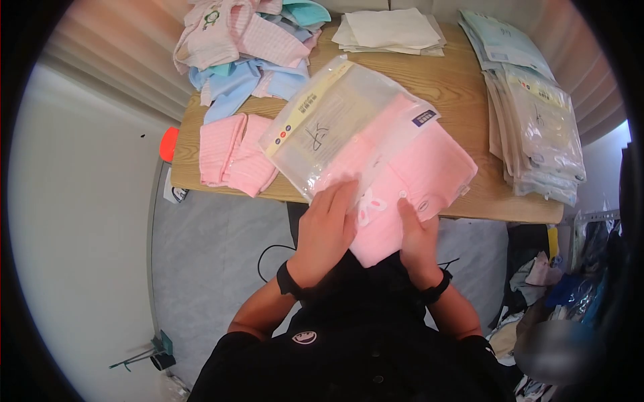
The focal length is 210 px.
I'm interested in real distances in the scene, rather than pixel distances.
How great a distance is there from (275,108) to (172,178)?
39.8 centimetres

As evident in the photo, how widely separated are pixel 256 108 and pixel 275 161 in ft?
0.613

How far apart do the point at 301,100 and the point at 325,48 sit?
0.235 metres

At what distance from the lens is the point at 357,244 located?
0.320 metres

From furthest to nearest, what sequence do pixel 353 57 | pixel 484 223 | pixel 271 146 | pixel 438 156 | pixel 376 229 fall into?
pixel 484 223 → pixel 353 57 → pixel 271 146 → pixel 376 229 → pixel 438 156

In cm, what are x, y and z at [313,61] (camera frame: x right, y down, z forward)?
(-3.1, -35.0, 46.4)

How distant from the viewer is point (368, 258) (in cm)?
31.2

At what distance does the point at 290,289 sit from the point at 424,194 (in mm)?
255

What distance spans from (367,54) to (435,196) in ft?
1.321

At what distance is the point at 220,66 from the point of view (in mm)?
428

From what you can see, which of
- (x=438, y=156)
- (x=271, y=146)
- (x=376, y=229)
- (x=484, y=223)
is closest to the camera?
(x=438, y=156)

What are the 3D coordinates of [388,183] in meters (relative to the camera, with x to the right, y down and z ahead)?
(0.101, -0.016, 0.319)

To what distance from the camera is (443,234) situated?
38.20 inches

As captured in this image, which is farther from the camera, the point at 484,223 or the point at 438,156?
the point at 484,223

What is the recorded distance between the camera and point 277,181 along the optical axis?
43.5 cm

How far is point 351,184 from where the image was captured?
0.982ft

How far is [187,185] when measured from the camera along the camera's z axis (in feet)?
1.655

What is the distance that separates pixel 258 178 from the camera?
0.414 meters

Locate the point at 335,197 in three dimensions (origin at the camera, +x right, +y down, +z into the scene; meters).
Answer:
(0.015, 0.006, 0.289)

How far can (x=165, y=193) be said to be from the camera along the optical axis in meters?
1.572

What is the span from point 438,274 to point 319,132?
32.0 centimetres

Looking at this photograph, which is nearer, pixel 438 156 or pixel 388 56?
pixel 438 156

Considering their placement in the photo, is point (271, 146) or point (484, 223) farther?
point (484, 223)
